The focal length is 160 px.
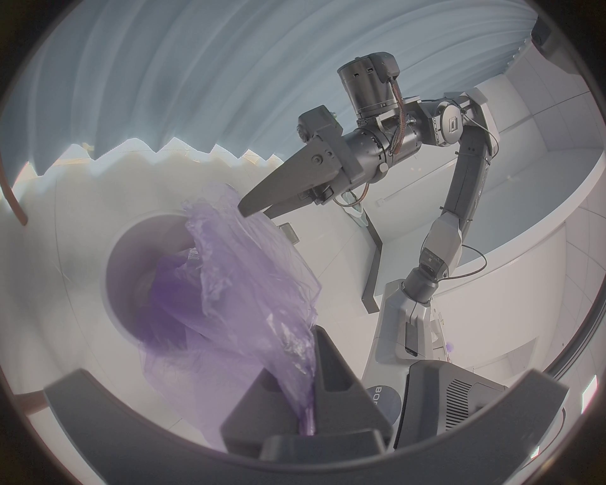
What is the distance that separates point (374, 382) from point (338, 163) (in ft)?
0.946

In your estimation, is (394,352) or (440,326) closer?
(394,352)

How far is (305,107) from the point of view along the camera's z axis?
66.9 centimetres

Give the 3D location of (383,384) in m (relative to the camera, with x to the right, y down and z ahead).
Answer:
(0.115, 0.200, 0.173)

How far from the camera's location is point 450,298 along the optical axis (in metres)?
1.467

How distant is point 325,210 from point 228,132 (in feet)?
2.937

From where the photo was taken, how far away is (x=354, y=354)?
798 millimetres

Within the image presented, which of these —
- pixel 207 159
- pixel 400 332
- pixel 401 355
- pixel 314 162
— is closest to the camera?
pixel 314 162

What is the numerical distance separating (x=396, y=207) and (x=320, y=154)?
2.112 meters

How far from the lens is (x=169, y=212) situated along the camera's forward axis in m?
0.220

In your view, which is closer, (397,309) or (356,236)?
(397,309)

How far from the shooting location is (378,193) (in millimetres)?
1888

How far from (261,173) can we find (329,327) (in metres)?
0.901

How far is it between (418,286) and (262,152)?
95.6 cm

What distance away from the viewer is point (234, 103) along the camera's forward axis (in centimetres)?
43.4

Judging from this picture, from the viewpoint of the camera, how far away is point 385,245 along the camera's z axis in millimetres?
1977

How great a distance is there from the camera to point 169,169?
470mm

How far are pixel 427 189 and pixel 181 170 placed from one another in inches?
88.11

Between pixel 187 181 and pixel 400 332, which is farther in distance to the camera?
pixel 187 181

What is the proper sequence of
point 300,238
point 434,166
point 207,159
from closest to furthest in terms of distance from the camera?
point 207,159 → point 300,238 → point 434,166

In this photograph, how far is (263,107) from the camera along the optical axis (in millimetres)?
550

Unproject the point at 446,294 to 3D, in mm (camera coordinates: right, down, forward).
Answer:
(1666, 590, 1478)

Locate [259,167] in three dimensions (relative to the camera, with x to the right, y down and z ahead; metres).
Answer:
(-0.253, -0.437, 0.884)
